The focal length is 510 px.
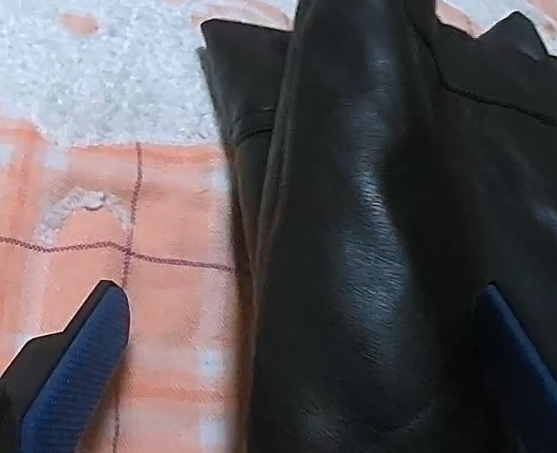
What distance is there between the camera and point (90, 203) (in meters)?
0.149

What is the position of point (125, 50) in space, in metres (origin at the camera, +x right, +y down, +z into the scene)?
(-0.061, -0.068, 0.186)

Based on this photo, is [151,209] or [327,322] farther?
[151,209]

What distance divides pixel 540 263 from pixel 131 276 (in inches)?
5.25

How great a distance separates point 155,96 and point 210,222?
2.15 inches

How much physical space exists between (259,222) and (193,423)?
0.058m

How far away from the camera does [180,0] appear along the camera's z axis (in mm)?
214

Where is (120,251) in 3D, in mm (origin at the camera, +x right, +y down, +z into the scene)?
(-47, 8, 146)

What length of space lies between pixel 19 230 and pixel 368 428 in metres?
0.108

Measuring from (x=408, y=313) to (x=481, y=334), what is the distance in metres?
0.019

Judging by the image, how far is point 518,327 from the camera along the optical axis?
0.312ft

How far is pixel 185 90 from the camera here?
0.187m

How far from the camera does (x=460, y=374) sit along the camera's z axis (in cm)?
10.4

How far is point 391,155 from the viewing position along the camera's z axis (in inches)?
4.61

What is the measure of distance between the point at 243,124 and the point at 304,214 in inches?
2.23

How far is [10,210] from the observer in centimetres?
13.7

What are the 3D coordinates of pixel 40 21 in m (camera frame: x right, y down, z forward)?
(-0.097, -0.079, 0.176)

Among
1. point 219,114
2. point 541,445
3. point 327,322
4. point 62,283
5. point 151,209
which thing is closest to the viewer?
point 541,445

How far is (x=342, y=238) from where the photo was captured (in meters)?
0.111

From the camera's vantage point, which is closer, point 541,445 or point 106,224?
point 541,445

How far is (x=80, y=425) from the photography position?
0.092 metres

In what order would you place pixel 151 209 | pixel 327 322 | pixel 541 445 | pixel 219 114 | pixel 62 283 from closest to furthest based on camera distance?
pixel 541 445
pixel 327 322
pixel 62 283
pixel 151 209
pixel 219 114

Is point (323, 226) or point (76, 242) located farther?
point (76, 242)
